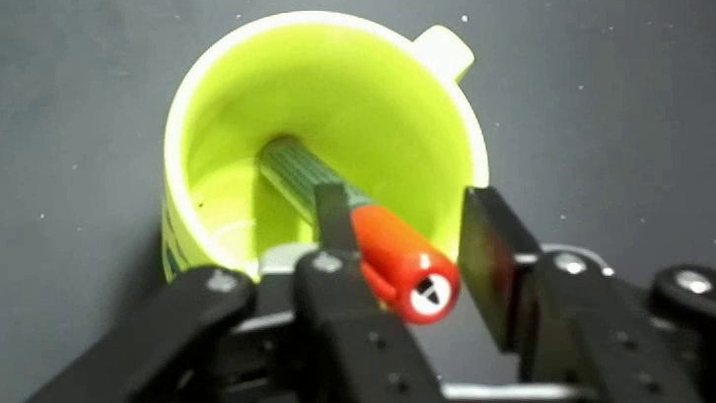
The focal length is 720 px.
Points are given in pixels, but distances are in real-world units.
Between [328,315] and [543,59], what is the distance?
0.866ft

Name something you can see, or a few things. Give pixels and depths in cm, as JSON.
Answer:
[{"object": "pen", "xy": [394, 247], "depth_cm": 16.2}]

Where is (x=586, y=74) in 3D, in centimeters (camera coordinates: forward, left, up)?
(34.5, -10.5, 5.9)

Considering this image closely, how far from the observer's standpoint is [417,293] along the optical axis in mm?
158

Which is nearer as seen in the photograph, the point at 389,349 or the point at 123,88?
the point at 389,349

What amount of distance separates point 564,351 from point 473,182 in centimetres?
8.7

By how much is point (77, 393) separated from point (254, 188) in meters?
0.185

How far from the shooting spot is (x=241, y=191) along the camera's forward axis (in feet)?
0.891

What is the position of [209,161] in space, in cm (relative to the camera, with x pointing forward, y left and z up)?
(25.1, 5.2, 1.4)

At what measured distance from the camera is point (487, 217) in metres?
0.156

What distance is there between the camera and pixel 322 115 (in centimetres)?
24.5

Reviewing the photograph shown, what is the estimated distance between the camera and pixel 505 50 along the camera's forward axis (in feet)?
1.107

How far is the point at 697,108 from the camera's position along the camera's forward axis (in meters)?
0.354

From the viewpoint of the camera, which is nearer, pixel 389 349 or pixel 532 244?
pixel 389 349

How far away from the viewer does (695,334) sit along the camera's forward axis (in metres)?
0.123

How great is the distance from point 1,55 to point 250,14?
0.105 m

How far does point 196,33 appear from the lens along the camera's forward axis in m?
0.298

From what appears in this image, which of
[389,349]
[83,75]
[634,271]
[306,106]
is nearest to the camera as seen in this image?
[389,349]
